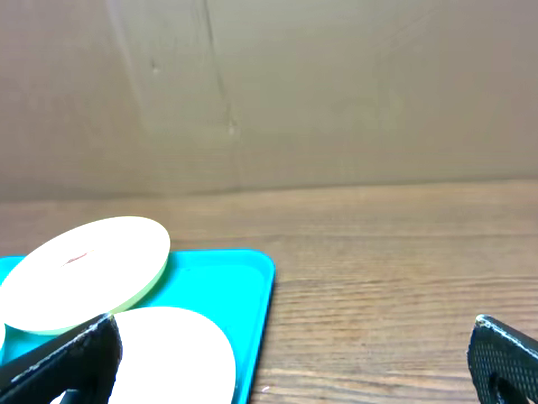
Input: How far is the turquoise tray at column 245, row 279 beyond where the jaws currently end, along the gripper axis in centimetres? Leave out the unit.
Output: 26.3
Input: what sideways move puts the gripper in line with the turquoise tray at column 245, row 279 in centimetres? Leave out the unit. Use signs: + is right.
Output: -5.4
